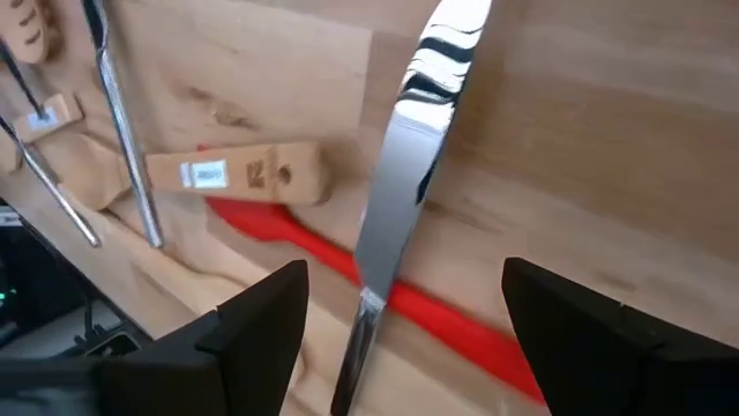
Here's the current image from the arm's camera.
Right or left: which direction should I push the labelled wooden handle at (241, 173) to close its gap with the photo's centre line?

right

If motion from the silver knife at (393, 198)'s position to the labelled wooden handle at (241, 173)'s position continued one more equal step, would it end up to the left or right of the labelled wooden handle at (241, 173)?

left

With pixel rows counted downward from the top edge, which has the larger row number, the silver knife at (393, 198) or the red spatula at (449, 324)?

the red spatula

